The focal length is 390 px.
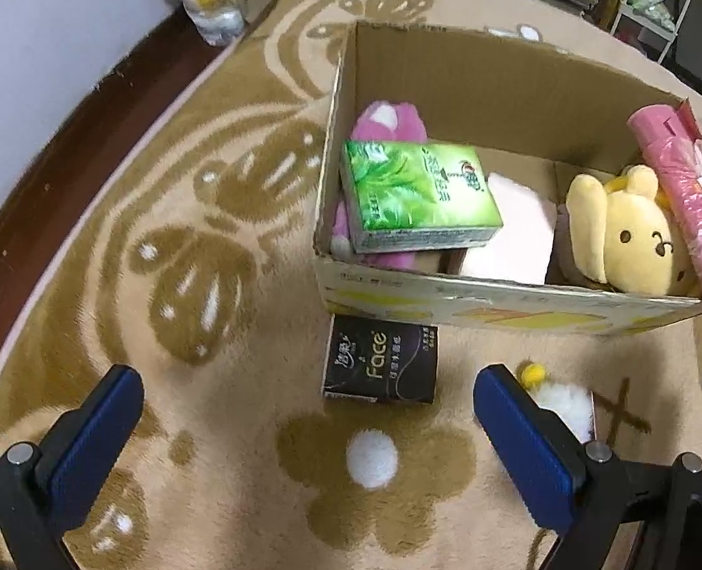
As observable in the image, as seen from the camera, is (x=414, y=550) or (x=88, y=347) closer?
(x=414, y=550)

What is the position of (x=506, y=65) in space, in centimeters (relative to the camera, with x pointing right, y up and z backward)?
(9.7, 12.8, -19.6)

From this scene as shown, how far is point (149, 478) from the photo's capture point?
8.08 inches

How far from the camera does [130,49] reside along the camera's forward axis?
85.5 cm

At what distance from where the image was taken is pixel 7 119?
597mm

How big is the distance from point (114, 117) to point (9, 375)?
0.962 meters

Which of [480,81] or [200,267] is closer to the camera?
[480,81]

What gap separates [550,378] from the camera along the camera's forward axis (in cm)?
23.6

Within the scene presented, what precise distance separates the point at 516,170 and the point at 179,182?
26.8cm

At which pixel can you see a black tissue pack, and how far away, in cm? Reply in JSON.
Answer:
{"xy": [382, 359], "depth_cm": 21.9}

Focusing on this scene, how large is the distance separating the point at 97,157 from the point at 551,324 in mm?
1092

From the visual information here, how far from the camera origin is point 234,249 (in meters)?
0.266

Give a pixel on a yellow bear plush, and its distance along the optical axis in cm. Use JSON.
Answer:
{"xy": [627, 241], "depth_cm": 16.2}

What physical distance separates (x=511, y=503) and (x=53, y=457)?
0.800ft

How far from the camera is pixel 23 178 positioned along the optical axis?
71.7cm

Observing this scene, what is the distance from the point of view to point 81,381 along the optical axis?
23.1 centimetres

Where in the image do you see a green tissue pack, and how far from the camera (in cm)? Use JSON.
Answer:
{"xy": [417, 203], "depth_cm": 17.4}

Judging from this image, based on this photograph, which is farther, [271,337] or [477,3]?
[477,3]

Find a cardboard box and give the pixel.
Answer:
(474,295)

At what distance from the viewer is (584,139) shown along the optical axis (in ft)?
0.803

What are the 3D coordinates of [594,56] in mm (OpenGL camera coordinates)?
(306, 265, -349)

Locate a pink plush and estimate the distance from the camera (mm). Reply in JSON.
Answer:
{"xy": [388, 126], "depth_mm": 211}

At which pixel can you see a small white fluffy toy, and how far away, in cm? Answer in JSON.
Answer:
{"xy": [563, 403], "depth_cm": 19.3}
